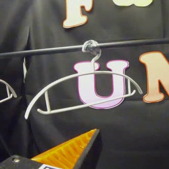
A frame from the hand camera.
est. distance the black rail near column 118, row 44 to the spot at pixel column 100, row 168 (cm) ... 90.7
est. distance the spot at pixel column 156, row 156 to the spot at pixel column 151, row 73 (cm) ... 56.2
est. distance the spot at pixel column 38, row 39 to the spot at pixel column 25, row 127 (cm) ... 63.0
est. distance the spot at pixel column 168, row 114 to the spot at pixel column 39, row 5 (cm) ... 108.4
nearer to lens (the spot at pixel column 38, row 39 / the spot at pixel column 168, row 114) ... spot at pixel column 168, row 114
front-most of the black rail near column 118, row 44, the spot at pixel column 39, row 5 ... black rail near column 118, row 44
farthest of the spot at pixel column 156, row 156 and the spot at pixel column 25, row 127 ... spot at pixel column 25, row 127
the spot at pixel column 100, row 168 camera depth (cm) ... 92.6
